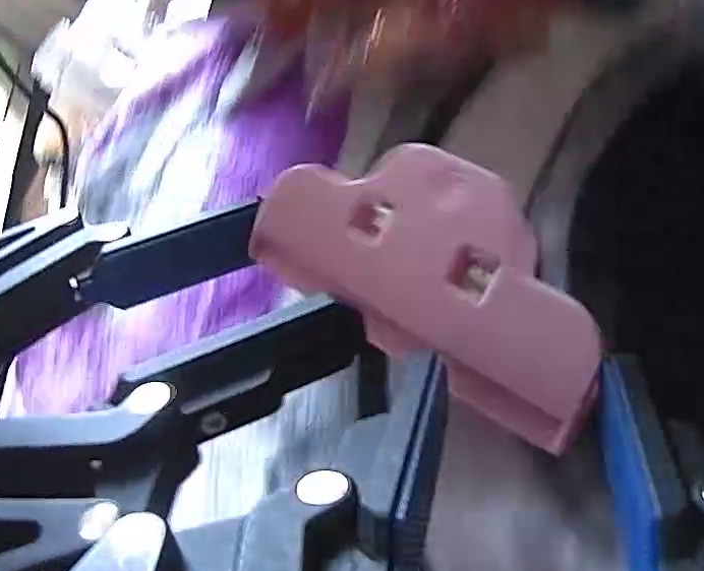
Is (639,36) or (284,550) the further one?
(639,36)

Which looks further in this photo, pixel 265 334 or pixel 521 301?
pixel 265 334

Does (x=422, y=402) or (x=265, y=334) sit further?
(x=265, y=334)

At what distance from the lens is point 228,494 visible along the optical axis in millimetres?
194

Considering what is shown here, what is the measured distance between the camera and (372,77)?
21.6 centimetres

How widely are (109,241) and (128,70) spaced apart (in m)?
0.684

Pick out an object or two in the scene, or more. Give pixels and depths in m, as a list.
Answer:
- clip [436, 264]: 0.130 m

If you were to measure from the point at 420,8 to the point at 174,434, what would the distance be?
0.506ft

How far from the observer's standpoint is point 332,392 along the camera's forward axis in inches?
7.14

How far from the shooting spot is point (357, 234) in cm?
14.3

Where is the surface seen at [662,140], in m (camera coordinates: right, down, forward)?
(0.077, -0.036, 0.139)

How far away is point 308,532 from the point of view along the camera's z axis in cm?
7.6

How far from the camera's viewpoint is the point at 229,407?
5.20 inches

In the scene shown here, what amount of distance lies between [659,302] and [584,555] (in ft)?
0.197

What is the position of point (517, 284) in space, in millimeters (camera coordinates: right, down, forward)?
(32, 0, 119)

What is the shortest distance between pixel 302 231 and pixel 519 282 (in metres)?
0.057

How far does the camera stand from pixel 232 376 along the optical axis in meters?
0.137

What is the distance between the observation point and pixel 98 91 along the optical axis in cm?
73.4
